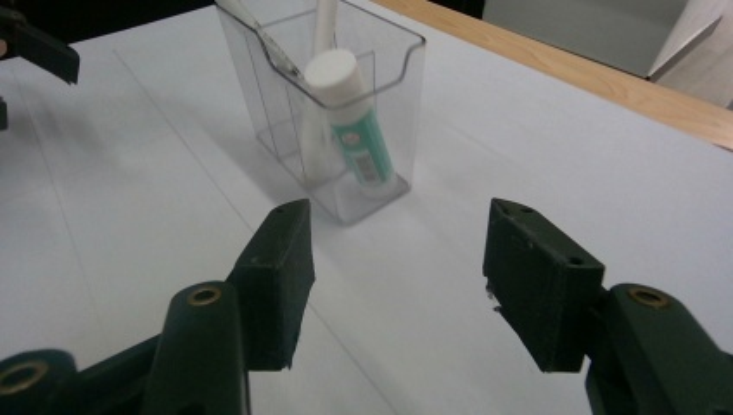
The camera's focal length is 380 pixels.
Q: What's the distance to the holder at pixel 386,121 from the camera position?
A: about 197 mm
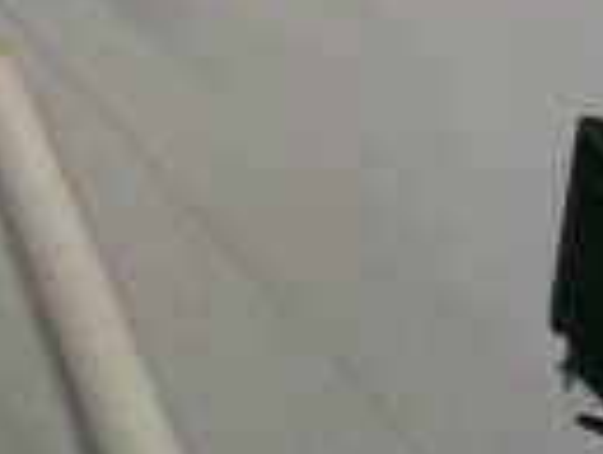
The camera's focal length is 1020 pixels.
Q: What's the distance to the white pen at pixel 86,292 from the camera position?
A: about 191 mm
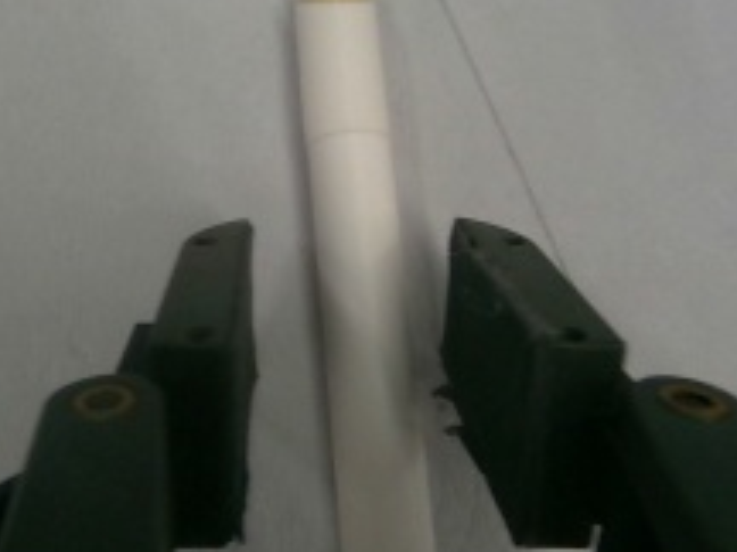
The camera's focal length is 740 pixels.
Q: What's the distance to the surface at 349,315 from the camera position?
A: about 107 mm
